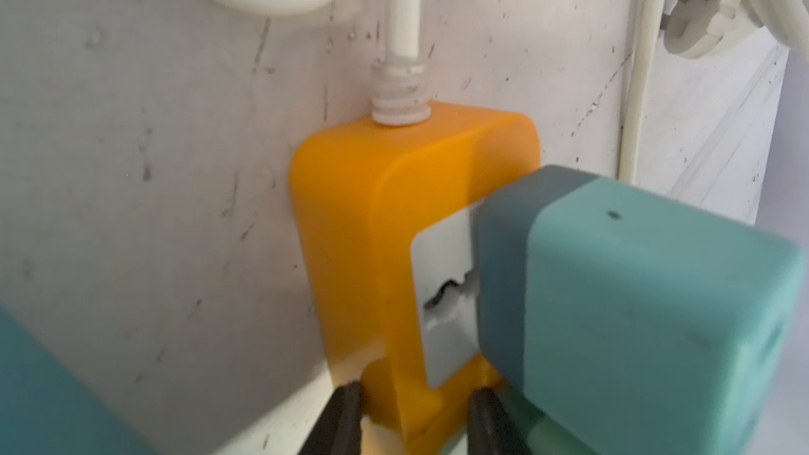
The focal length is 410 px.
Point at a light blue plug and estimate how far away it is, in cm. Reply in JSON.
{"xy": [636, 295], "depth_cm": 6.0}
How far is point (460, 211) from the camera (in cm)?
8.1
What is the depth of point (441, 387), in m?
0.087
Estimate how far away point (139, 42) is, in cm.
6.7
